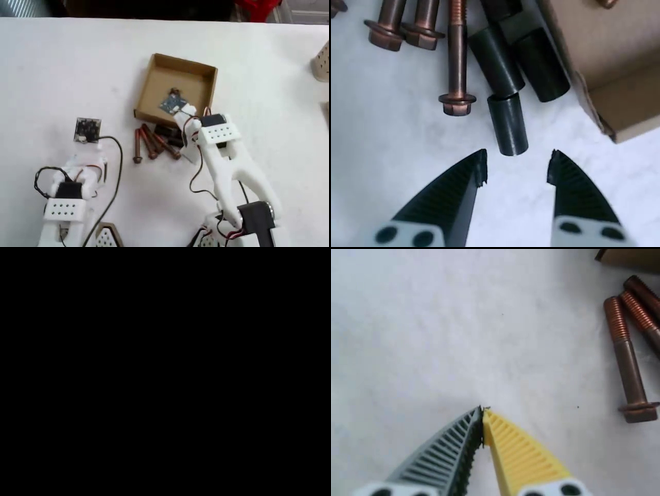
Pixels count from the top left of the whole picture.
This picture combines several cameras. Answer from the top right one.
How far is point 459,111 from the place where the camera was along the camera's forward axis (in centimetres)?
12.4

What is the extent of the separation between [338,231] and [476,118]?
0.152 m

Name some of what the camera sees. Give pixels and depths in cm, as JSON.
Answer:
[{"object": "bolt", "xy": [456, 56], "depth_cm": 11.9}]

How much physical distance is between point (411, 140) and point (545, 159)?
92mm

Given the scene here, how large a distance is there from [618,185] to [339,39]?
204 millimetres

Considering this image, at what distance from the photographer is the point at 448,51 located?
12.0cm

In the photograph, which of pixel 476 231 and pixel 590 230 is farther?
pixel 476 231

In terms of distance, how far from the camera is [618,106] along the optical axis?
4.42 inches

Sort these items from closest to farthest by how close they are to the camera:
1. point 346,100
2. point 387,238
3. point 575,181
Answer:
1. point 387,238
2. point 575,181
3. point 346,100

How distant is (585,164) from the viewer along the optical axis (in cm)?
16.5

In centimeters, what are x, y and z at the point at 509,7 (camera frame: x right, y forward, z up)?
(0.4, 10.9, 5.4)

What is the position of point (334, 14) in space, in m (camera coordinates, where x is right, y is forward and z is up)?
(-0.085, 0.118, 0.056)

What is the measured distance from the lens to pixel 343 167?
16.4cm

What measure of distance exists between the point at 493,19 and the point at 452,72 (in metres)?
0.034

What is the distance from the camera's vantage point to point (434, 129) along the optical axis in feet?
0.503

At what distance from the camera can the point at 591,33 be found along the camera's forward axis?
0.127 m

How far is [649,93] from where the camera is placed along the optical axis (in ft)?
0.361
